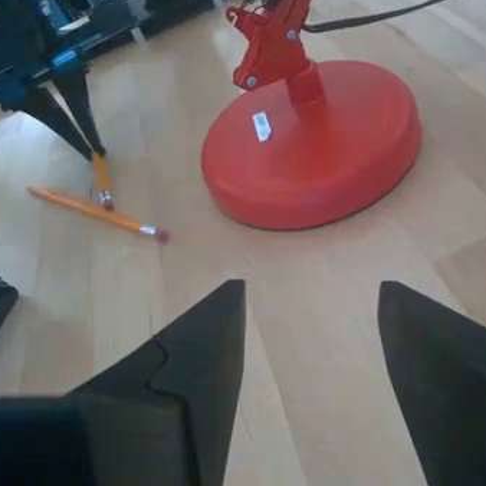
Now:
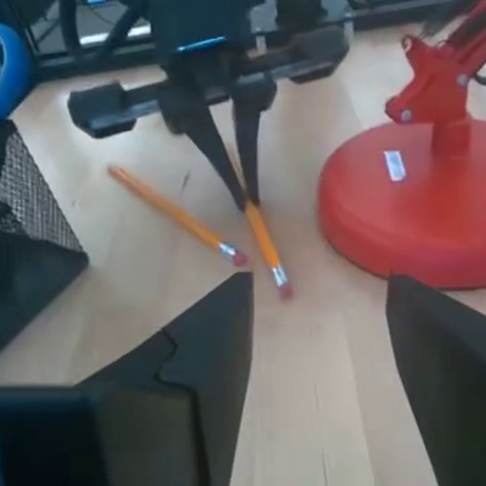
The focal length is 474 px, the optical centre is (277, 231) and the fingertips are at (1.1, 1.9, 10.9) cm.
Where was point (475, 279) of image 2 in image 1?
[346, 208]
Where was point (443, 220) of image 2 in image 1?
[311, 163]
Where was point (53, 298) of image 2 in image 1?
out of view
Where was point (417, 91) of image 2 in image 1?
[254, 57]
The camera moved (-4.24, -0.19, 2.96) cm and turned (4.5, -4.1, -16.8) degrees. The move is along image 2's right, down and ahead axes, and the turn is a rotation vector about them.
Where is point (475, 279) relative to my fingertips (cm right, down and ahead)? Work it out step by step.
Same point in image 1: (346, 208)
Lens distortion: small
Corrected for the turn = (346, 208) rotated by (-4.5, 4.1, 16.8) degrees = (379, 271)
Shift in x = 379 - 475 = -96 px
Pixels from centre = 379 - 277 = 102 px
Depth = (focal length * move right - pixels from centre * move ahead) / shift = (474 * (-4.24) - 102 * 2.96) / (-96) = (-2009.76 - 301.92) / (-96) = -2311.68 / (-96) = 24.1 cm
Right of the camera = (x - centre x) * depth / focal length = (475 - 277) * 24.1 / 474 = 10.1 cm
Down from the camera = (y - centre y) * depth / focal length = (279 - 231) * 24.1 / 474 = 2.4 cm
Offset = (right, down, depth) - fingertips = (10.1, 2.4, 24.1) - (1.1, 1.9, 10.9) = (9.0, 0.5, 13.2) cm
Would the fingertips close on that exact spot? no
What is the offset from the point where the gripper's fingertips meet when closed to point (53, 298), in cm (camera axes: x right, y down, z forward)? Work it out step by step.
Same point in image 1: out of view, so can't triangulate
Depth by eye: about 27.6 cm
Right of the camera = (x - centre x) * depth / focal length = (53 - 277) * 27.6 / 474 = -13.0 cm
Down from the camera = (y - centre y) * depth / focal length = (298 - 231) * 27.6 / 474 = 3.9 cm
Offset = (right, down, depth) - fingertips = (-13.0, 3.9, 27.6) - (1.1, 1.9, 10.9) = (-14.1, 2.0, 16.7) cm
Would the fingertips close on that exact spot? no
